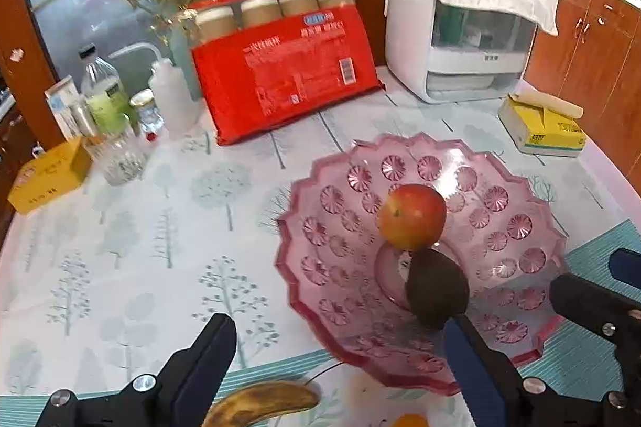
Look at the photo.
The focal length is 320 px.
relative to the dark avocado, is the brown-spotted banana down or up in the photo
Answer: Down.
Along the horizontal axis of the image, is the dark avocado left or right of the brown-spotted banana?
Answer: Right.
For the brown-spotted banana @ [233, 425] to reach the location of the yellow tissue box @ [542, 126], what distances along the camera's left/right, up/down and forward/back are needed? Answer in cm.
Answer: Right 40.5 centimetres, up 32.1 centimetres, forward 19.2 centimetres.
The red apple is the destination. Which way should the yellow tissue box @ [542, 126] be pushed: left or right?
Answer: Left.
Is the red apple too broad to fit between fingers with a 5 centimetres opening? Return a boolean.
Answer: True
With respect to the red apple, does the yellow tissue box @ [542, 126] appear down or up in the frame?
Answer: Up.
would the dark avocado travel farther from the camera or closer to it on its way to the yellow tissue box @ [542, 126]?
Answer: Farther.
